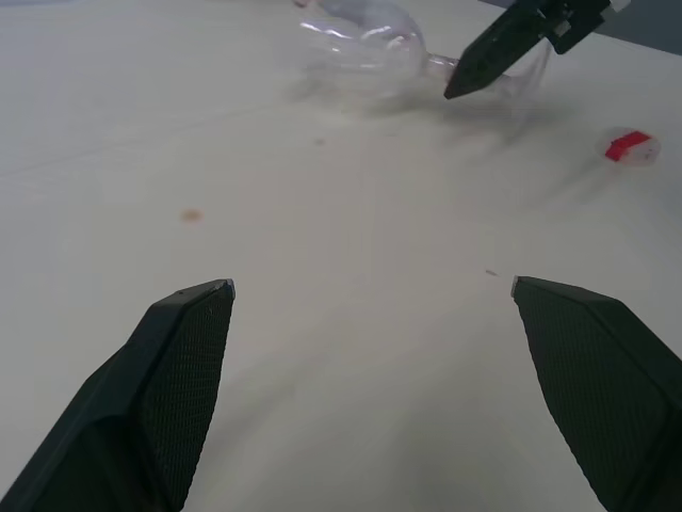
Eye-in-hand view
Which of the point at (184, 360) and the point at (228, 303) is at the front, depth-wise? Reply in plain English. The point at (184, 360), I think.
Work out whether the point at (384, 50) or the point at (550, 373) is the more distant one. Reply in plain English. That would be the point at (384, 50).
Where along the depth axis is the point at (622, 406), counting from the camera? Reply in plain English. Maybe 0.066 meters.
Distance from the point at (550, 373) to the point at (622, 406)? Reply in plain English. I'd say 0.021 meters.
Give the 3D distance separating the point at (184, 360) and the point at (384, 50). Reply in plain English. About 0.320 meters, straight-line.
Estimate the camera's range to the point at (438, 128). Reply in plain English. Close to 0.306 meters.
Estimate the distance between the camera and the point at (499, 150). Reply in plain English. I'd say 0.291 meters.
How far is it from the point at (228, 303) over to the point at (499, 150)? Reply in plain English. Around 0.251 meters, point to point.
